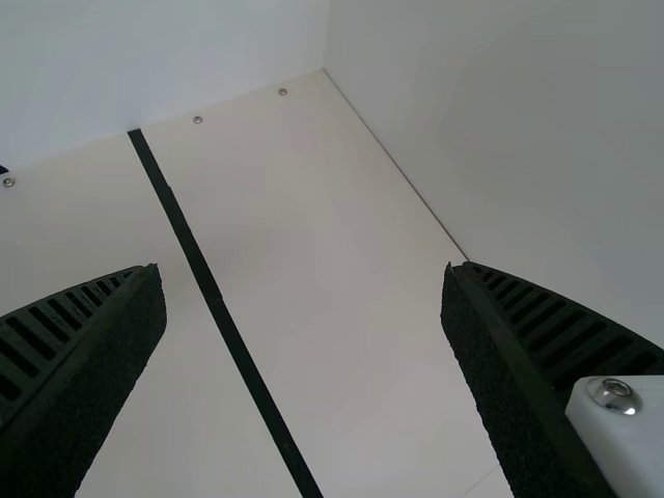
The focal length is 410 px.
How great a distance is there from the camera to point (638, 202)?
12.71 inches

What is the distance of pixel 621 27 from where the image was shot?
28.3cm

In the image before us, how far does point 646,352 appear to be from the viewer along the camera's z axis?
73mm

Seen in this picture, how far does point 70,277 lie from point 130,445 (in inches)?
8.19

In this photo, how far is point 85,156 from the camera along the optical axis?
1.819ft

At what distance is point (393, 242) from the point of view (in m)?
0.543

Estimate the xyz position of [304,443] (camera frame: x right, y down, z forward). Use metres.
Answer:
(-0.029, 0.204, 0.423)

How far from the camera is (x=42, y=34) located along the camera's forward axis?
1.403 feet

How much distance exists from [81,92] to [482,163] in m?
0.492

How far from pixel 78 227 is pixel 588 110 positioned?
1.846 ft

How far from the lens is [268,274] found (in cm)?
50.4

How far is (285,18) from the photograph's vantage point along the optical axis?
566mm

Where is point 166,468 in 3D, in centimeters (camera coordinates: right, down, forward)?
(-16.5, 21.8, 40.0)

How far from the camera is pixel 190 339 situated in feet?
1.506

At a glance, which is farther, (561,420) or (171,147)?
(171,147)

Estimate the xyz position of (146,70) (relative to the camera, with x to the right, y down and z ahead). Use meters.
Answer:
(-0.240, -0.230, 0.521)

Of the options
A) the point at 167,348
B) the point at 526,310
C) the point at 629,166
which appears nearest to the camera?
the point at 526,310

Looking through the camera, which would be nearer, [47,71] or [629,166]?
[629,166]

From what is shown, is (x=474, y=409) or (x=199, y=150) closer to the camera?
(x=474, y=409)

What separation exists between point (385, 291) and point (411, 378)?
4.25 inches

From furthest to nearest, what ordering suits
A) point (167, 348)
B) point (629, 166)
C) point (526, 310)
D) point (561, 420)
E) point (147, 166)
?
point (147, 166) > point (167, 348) > point (629, 166) > point (526, 310) > point (561, 420)

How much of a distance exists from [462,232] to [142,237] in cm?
40.9

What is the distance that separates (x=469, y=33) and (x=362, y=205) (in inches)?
9.62
